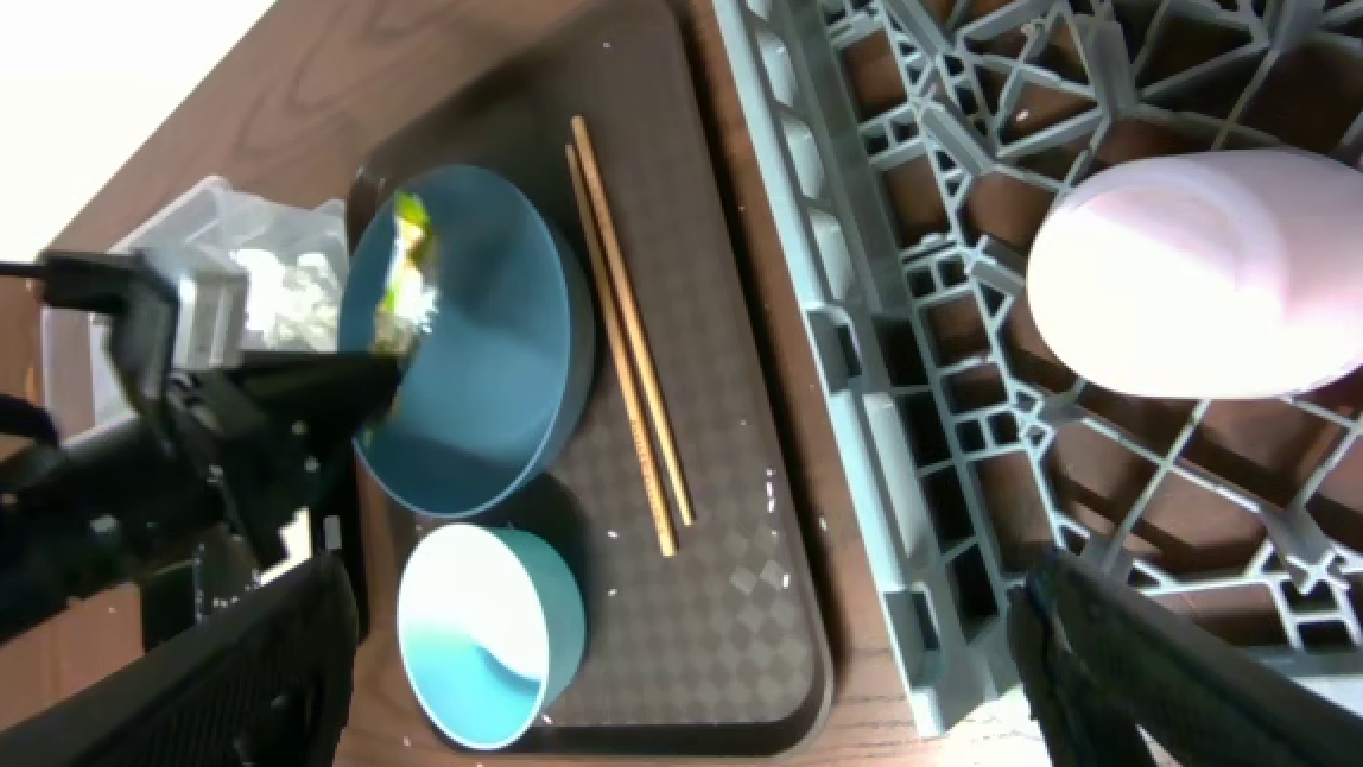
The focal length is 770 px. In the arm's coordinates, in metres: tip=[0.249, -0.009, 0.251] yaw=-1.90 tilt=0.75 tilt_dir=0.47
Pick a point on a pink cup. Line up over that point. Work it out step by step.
Pink cup: at (1224, 264)
Where the gripper would land: (1027, 463)
Gap right in the picture ≈ 0.062 m
Gap up in the picture ≈ 0.056 m
Picture right, in the arm's axes = (cos(yaw), sin(yaw)) = (cos(-1.90), sin(-1.90)) = (-0.323, -0.946)
Picture up, in the arm's axes = (-sin(yaw), cos(yaw)) = (0.946, -0.323)
Move = gap right * picture right + gap up * picture up = 0.062 * (-0.323, -0.946) + 0.056 * (0.946, -0.323) = (0.033, -0.077) m
Target = tip + move = (0.249, -0.009) + (0.033, -0.077) = (0.282, -0.086) m
Length of the move = sqrt(0.033^2 + (-0.077)^2) = 0.084 m
Lined up to begin with (within 0.02 m)? 0.084 >= 0.02, so no
